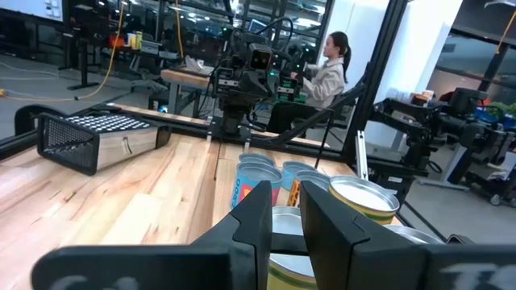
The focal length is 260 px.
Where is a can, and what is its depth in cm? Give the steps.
Position in the image: (359, 192)
Edge pixels: (333, 177), (394, 213)
Size in the image = √((394 - 333)² + (213 - 177)²) = 71 px
Real size ≈ 6.6 cm
Distance from the camera = focal length × real size / size in the image = 260 × 6.6 / 71 = 24.2 cm
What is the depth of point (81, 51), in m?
3.591
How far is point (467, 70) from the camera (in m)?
3.879
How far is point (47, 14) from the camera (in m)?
3.495
